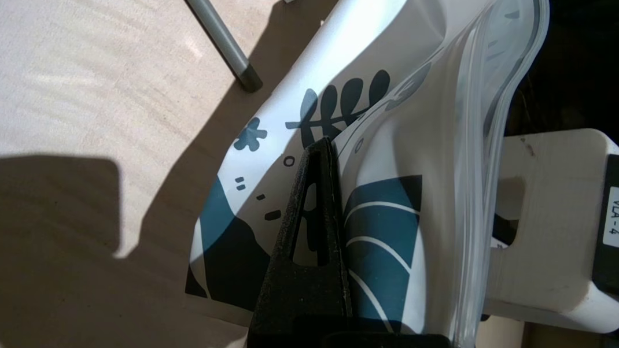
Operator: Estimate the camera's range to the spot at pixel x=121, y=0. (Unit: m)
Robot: 0.176 m from the camera.
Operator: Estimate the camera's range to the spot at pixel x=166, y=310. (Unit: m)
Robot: 0.185 m from the camera.
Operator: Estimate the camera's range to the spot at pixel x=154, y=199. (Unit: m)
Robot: 0.182 m from the camera.
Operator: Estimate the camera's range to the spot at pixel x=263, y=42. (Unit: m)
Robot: 0.219 m from the camera.
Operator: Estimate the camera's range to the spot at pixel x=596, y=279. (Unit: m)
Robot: 0.241 m from the camera.
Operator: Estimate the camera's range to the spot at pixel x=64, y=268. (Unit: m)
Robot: 0.160 m from the camera.
